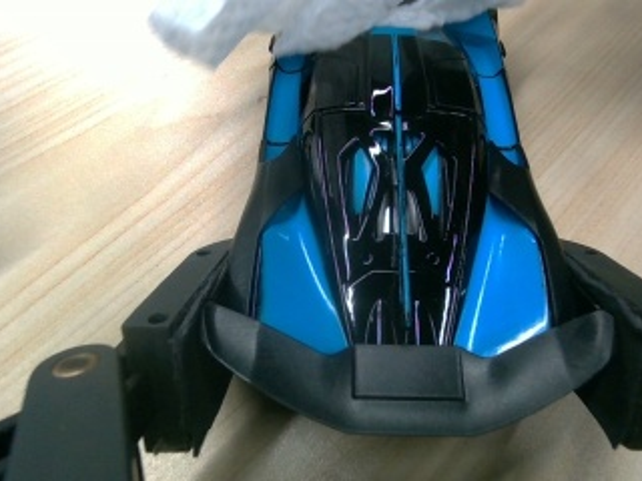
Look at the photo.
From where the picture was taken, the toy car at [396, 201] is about 3 inches away.
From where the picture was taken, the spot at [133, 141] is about 5 inches away.
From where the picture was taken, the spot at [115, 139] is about 5 inches away.
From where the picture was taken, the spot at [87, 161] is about 5 inches away.
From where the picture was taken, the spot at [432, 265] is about 3 inches away.
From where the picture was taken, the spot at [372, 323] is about 3 inches away.
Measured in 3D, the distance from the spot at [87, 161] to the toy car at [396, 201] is 4 inches.
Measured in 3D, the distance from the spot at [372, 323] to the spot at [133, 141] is 4 inches.
